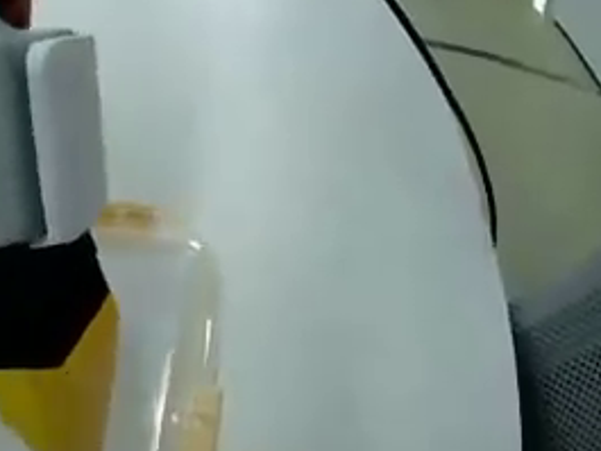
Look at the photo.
Distance, point (x=159, y=309) to point (x=121, y=436)?
A: 0.034 m B: 0.062 m
B
Distance, point (x=429, y=431) to point (x=334, y=82)?
A: 0.079 m B: 0.161 m C: 0.230 m D: 0.113 m
C
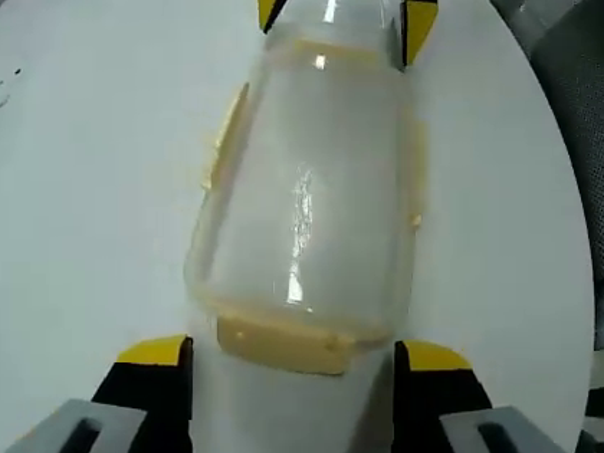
Distance, point (x=245, y=262) to point (x=223, y=298) (meters)?
0.021 m.
Distance, point (x=272, y=74) to point (x=197, y=449)?
A: 0.429 m B: 0.235 m
B
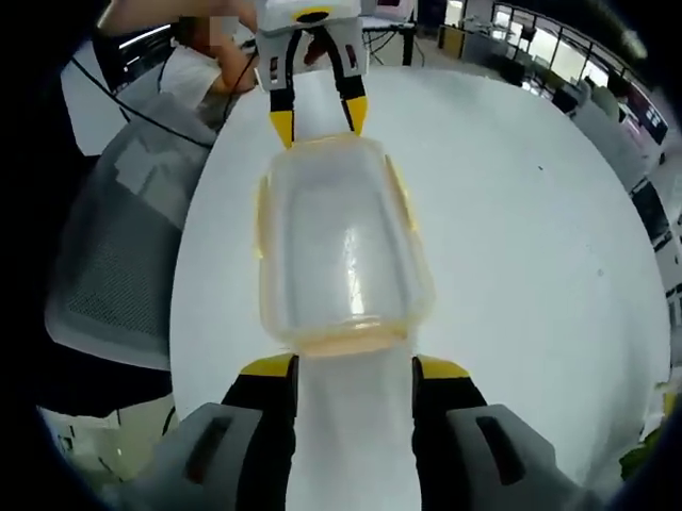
Distance, point (x=442, y=160) to point (x=399, y=102)?
A: 0.134 m B: 0.188 m C: 0.095 m
B
Distance, point (x=398, y=431) to point (x=265, y=181)?
A: 0.179 m B: 0.318 m C: 0.100 m
B
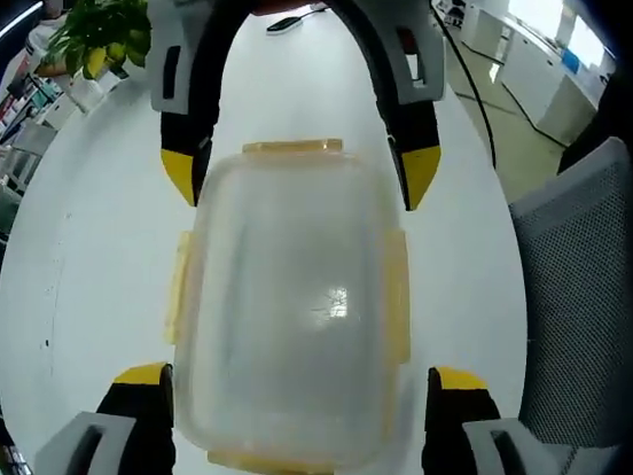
Distance, point (x=148, y=262) to point (x=376, y=158)?
A: 0.445 m B: 0.814 m C: 0.243 m
C
Distance, point (x=467, y=139) to point (x=412, y=77)?
A: 0.220 m B: 0.430 m
A
